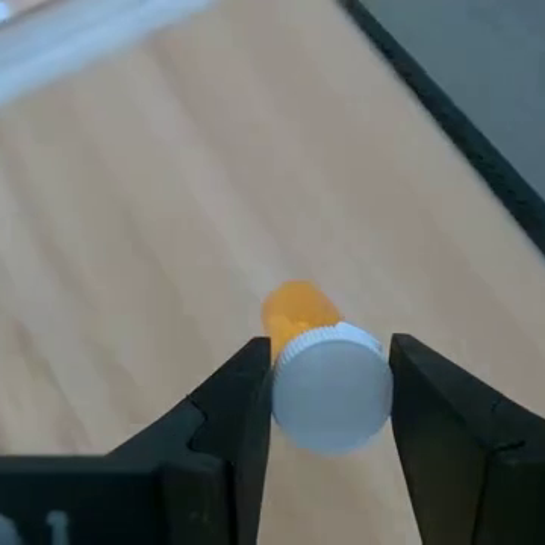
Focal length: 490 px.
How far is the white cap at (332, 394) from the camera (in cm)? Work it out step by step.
Real size ≈ 2.6 cm
Endpoints: (332, 326), (332, 453)
Apparent size = 453 - 326 = 127 px
Distance = focal length · real size / apparent size = 490 · 2.6 / 127 = 10.0 cm
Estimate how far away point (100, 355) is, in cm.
20.9
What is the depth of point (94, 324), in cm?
21.3
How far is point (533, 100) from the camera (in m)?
1.330
